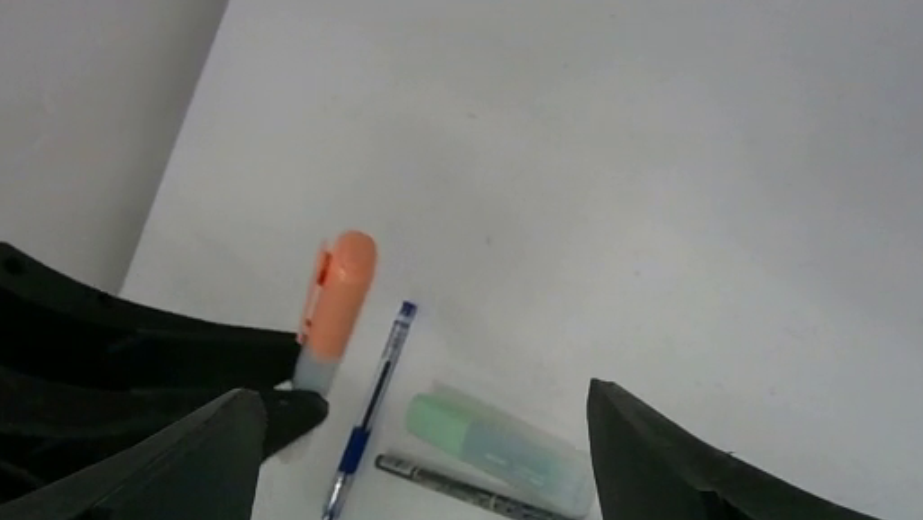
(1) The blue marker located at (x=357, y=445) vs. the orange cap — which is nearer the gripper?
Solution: the orange cap
